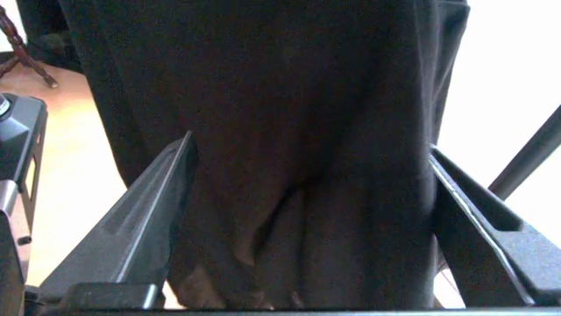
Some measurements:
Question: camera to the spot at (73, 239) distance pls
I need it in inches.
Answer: 44.1 inches.

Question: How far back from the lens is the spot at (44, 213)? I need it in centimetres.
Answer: 120.0 centimetres.

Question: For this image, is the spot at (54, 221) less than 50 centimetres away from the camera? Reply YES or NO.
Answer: NO.

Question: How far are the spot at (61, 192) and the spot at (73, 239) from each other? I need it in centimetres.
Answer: 28.5 centimetres.

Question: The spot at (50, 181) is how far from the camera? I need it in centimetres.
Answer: 131.9 centimetres.

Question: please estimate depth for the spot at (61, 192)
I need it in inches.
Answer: 50.3 inches.

